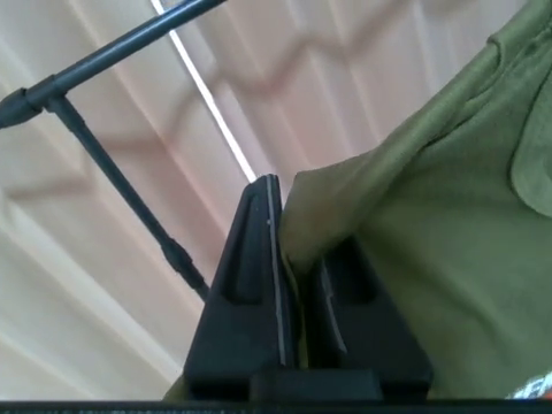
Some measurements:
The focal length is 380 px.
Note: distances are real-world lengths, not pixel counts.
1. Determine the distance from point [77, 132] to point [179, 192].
approx. 12.4 in
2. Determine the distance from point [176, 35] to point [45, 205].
approx. 15.2 in
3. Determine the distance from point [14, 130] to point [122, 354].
approx. 23.1 in
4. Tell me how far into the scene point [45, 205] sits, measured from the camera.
approx. 26.5 in
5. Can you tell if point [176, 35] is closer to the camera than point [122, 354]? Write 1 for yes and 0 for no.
1
